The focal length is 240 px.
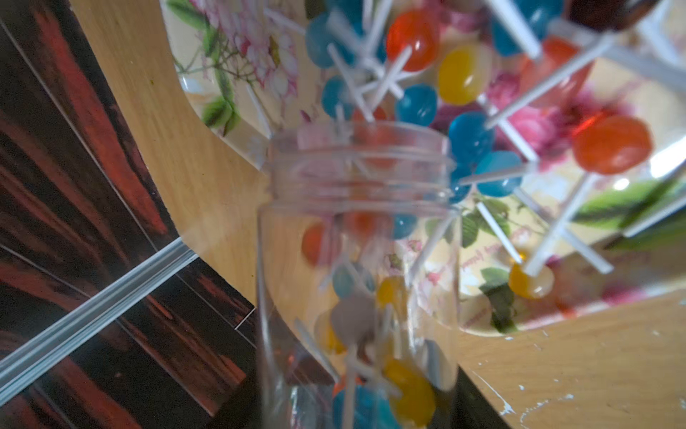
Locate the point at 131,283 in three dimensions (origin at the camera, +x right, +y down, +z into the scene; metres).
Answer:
(-0.398, 0.112, 0.433)

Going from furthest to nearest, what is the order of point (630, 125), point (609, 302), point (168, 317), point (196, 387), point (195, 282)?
point (195, 282) > point (168, 317) > point (196, 387) > point (609, 302) > point (630, 125)

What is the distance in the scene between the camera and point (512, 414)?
17.8 centimetres

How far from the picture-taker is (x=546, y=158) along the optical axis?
0.242 ft

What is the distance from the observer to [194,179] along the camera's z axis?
0.237 meters

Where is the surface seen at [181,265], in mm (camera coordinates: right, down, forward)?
(-357, 95, 503)

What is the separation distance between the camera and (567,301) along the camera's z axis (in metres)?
0.090

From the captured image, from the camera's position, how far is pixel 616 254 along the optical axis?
0.260 ft

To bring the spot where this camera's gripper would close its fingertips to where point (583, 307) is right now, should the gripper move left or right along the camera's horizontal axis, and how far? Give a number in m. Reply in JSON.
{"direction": "right", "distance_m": 0.083}

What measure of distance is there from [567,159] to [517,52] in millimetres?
33

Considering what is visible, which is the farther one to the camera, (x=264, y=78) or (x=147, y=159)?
(x=147, y=159)

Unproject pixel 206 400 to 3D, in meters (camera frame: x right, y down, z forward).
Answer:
(-0.259, 0.306, 0.427)

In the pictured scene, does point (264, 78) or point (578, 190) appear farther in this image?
point (264, 78)

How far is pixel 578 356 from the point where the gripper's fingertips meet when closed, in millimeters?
112

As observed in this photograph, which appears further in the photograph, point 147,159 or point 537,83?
point 147,159

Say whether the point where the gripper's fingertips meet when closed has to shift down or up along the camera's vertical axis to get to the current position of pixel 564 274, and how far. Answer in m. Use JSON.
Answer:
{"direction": "up", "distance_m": 0.030}

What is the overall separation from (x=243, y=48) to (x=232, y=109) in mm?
38

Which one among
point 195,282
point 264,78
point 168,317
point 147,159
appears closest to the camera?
point 264,78

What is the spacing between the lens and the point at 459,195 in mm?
90

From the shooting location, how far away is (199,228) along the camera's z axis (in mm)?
324

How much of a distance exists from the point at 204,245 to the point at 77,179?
0.151 metres

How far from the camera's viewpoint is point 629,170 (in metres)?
0.062

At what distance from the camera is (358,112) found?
94mm

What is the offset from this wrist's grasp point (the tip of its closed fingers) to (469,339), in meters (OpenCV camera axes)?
(0.074, 0.022, 0.057)

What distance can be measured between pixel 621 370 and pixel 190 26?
248 mm

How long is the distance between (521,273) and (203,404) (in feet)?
1.795
